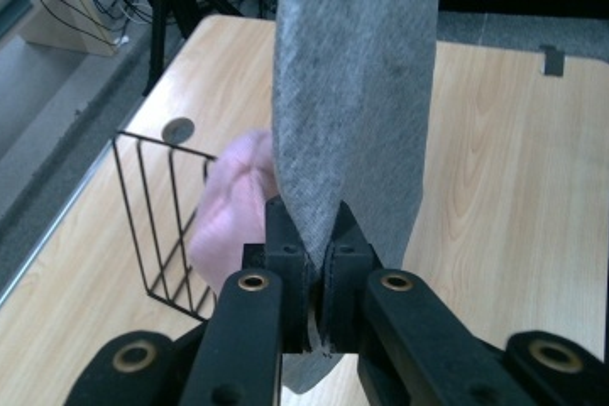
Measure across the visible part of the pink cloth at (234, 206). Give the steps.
Physical span ≈ 12.4 cm
Edges: (214, 289), (254, 130)
Apparent span = √((254 − 214)² + (289 − 130)²) = 164 px
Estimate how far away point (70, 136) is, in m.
1.40
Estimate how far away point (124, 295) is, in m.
0.42
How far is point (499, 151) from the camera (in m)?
0.42
